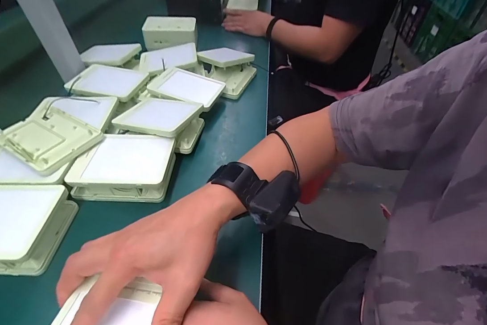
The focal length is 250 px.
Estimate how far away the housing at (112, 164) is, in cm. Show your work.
Opposite edges: (71, 166), (172, 169)
Actual size ≈ 15.8 cm
Size in pixels = √((172 − 71)² + (169 − 166)²) = 101 px
Distance = focal length × actual size ÷ size in pixels = 250 × 15.8 ÷ 101 = 39.1 cm
